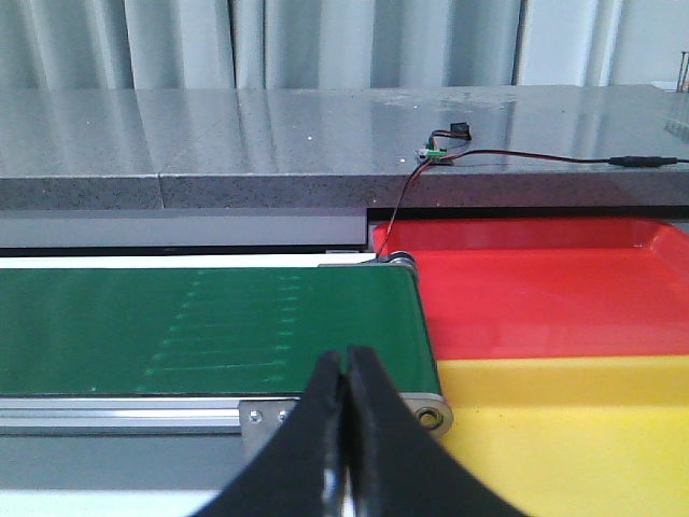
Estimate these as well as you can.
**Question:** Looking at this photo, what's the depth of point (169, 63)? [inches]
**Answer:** Estimated at 45.3 inches.

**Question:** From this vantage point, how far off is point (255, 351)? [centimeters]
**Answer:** The depth is 32.5 centimeters.

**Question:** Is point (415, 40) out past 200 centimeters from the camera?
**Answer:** No.

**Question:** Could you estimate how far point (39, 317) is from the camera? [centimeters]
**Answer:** Roughly 36.3 centimeters from the viewpoint.

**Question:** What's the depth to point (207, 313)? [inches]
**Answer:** Approximately 14.3 inches.

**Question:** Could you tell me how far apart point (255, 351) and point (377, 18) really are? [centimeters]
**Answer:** Roughly 91.3 centimeters.

